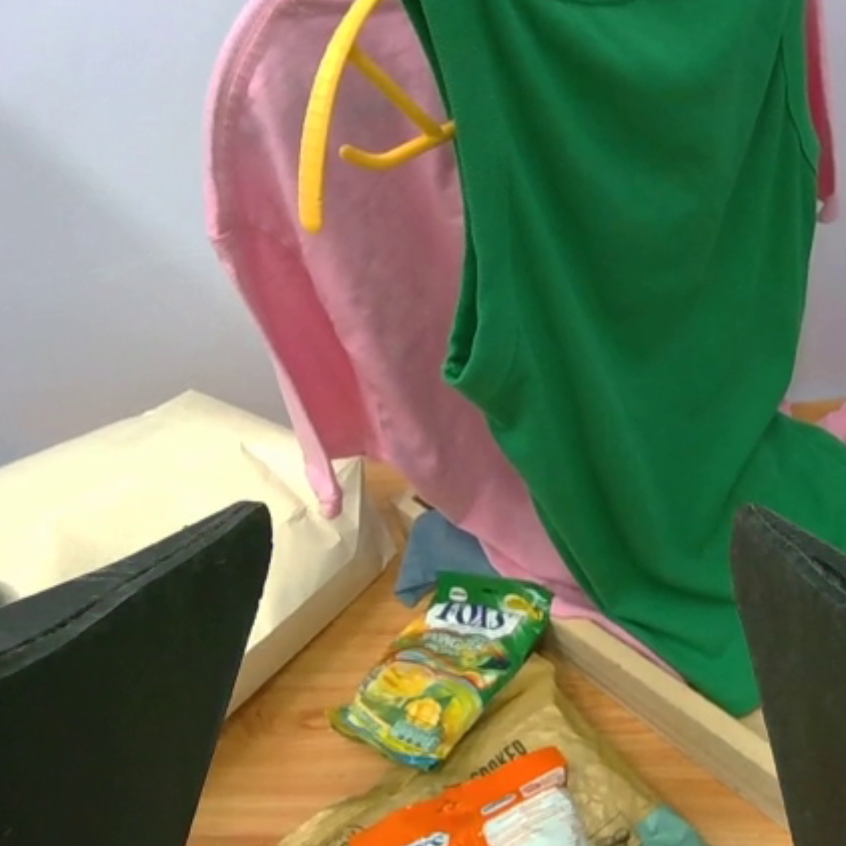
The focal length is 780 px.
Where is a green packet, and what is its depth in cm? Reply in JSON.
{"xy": [444, 668], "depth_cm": 54.4}
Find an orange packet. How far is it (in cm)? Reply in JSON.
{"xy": [498, 842], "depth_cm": 43.4}
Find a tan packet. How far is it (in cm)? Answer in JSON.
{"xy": [528, 718], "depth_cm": 51.1}
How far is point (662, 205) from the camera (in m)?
0.412
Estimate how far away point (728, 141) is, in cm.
42.2
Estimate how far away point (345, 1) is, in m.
0.392
